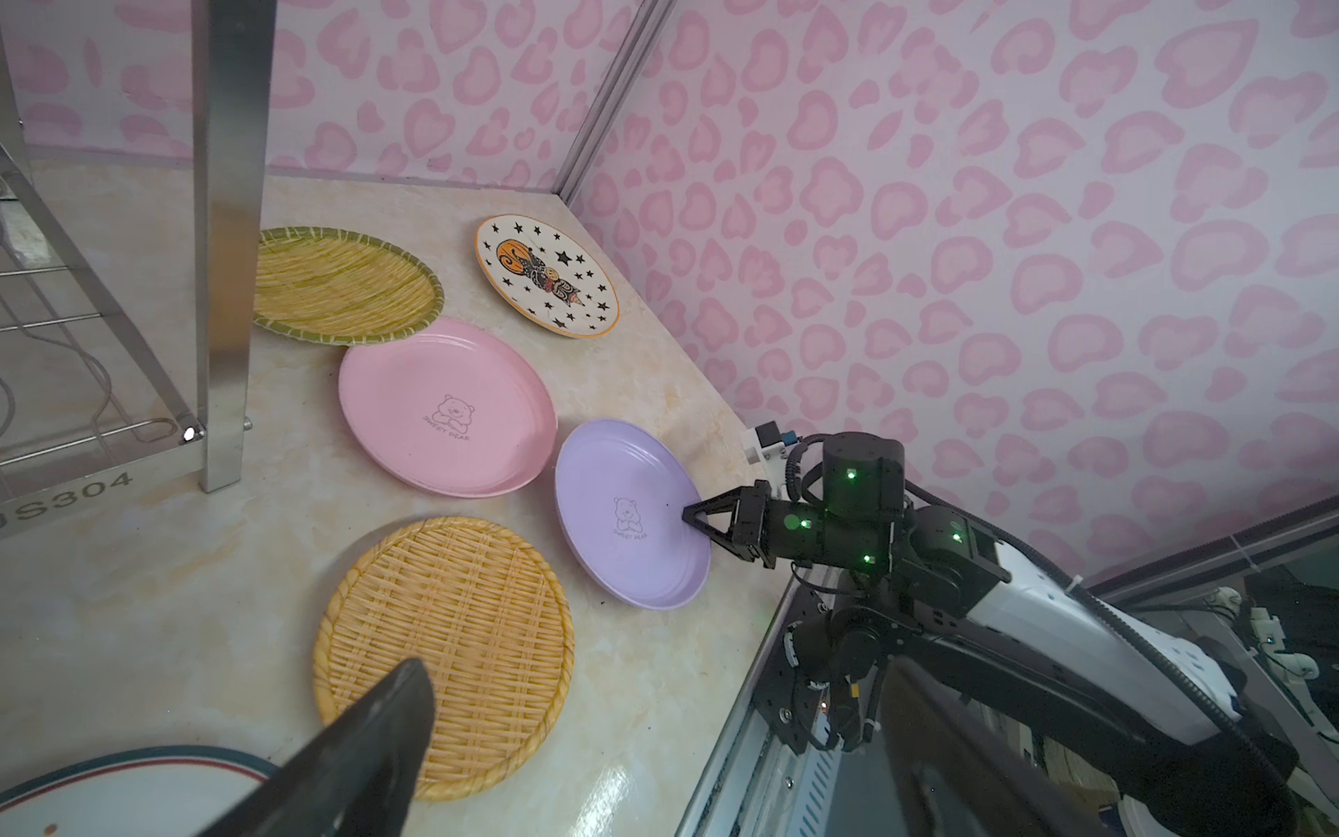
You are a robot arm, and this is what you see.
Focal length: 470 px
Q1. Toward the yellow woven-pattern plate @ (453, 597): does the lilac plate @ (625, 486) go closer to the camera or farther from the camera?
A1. closer

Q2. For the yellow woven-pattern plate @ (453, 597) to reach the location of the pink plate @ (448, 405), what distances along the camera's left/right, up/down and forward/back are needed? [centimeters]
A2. left by 4.7 centimeters, up by 14.1 centimeters, forward by 9.9 centimeters

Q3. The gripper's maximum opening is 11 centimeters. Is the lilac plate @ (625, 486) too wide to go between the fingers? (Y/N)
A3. Y

